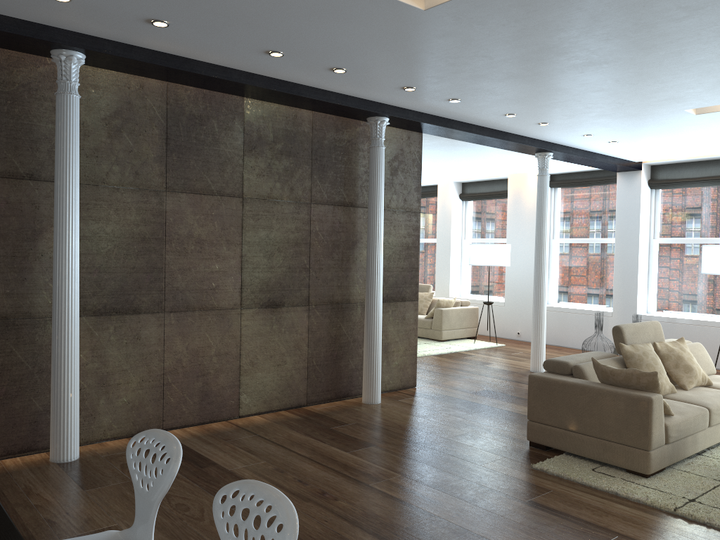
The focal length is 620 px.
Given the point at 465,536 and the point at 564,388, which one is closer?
the point at 465,536

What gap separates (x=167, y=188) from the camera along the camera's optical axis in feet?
16.9

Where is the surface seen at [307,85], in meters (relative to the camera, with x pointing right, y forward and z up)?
(-0.46, 5.50, 1.63)

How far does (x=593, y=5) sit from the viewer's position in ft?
11.9

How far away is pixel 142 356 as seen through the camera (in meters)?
5.08

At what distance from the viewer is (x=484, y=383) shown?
7462 millimetres

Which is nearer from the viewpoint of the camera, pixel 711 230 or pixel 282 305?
pixel 282 305

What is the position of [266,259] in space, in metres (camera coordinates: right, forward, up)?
(-0.87, 5.80, 0.09)

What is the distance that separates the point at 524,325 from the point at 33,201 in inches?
342

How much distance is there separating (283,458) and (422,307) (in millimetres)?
7298

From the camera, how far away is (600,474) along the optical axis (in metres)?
4.35

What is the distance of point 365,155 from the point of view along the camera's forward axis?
257 inches

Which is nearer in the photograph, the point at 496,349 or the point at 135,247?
the point at 135,247

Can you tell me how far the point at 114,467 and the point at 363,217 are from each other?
3412mm

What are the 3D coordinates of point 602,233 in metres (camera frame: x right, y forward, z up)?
(4.07, 10.47, 0.61)

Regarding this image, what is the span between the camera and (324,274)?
624 centimetres

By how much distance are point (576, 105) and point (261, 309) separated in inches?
141

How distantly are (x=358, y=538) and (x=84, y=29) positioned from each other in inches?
145

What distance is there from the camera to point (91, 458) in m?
4.53

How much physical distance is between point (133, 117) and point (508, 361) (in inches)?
245

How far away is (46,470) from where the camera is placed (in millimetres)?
4268

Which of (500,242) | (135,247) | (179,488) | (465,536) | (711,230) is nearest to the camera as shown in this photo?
(465,536)

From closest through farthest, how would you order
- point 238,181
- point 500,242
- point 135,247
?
1. point 135,247
2. point 238,181
3. point 500,242
